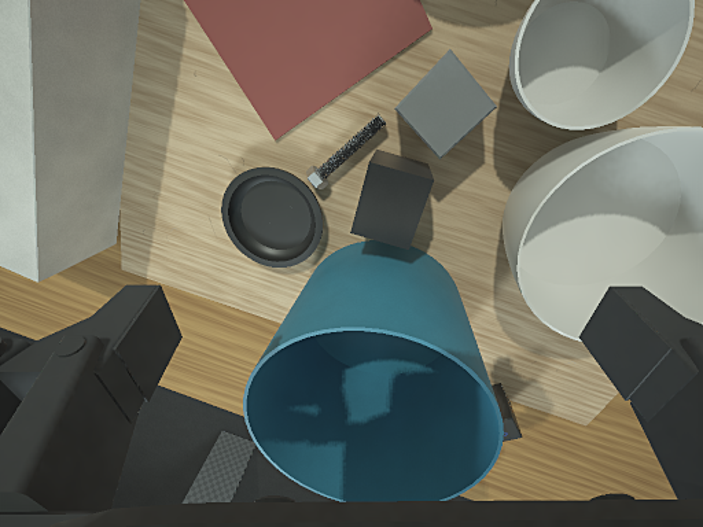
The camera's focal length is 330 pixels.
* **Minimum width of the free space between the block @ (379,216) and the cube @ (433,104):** 0.8 centimetres
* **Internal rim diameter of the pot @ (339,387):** 11.7 centimetres
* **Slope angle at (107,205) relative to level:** 90 deg
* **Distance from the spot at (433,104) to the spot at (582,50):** 7.6 centimetres
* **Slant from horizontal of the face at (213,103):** 0 deg
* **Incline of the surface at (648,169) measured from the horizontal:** 0 deg
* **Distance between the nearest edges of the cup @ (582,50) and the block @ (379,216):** 4.7 centimetres
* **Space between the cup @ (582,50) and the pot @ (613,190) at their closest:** 0.7 centimetres
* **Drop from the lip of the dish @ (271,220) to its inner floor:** 0.8 centimetres
